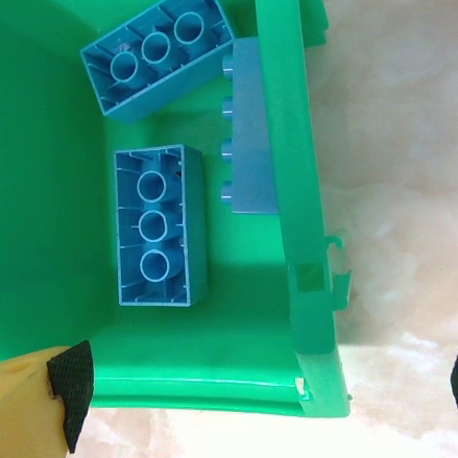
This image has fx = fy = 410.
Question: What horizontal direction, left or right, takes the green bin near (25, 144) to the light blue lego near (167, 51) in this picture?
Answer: right

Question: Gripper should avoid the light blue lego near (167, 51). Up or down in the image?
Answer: down

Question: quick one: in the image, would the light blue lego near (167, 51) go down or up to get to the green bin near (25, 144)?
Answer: down

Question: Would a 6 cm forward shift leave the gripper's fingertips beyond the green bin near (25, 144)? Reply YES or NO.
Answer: NO

